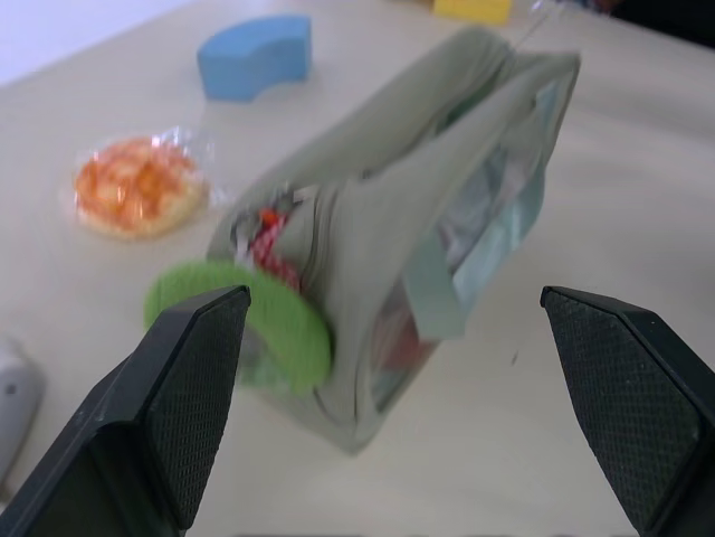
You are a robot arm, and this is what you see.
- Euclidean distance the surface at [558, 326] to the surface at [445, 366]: 184 millimetres
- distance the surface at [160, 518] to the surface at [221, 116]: 435 millimetres
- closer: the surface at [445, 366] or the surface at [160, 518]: the surface at [160, 518]
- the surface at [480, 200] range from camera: 245 millimetres
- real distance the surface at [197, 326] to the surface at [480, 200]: 202 millimetres
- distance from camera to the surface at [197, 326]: 73 millimetres
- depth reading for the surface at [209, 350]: 77 millimetres
